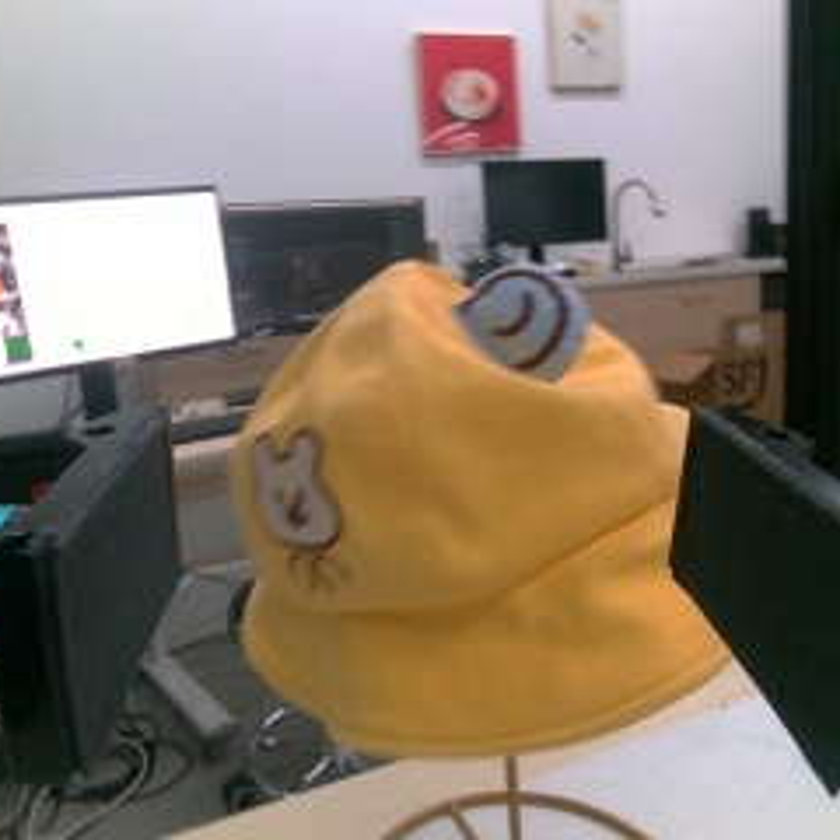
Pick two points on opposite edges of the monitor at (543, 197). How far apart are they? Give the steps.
True size ~ 34.7 cm
Endpoints: (542, 163), (546, 243)
Size in pixels = sqrt((546 - 542)**2 + (243 - 163)**2) = 80 px
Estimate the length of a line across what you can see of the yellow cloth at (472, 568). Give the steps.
True size ~ 16.1 cm
Endpoints: (418, 264), (505, 754)
Size in pixels = sqrt((505 - 418)**2 + (754 - 264)**2) = 498 px
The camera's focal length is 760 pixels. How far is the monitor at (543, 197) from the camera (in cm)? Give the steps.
Distance from the camera = focal length * true size / size in pixels = 760 * 34.7 / 80 = 329.7 cm
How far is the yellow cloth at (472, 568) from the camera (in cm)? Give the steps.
Distance from the camera = focal length * true size / size in pixels = 760 * 16.1 / 498 = 24.6 cm
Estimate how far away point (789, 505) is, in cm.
8.0
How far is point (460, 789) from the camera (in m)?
0.43
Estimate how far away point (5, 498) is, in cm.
258.0
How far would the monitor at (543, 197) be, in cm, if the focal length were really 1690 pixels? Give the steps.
Distance from the camera = focal length * true size / size in pixels = 1690 * 34.7 / 80 = 733.0 cm
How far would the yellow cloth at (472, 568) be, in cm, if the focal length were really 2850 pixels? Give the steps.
Distance from the camera = focal length * true size / size in pixels = 2850 * 16.1 / 498 = 92.1 cm
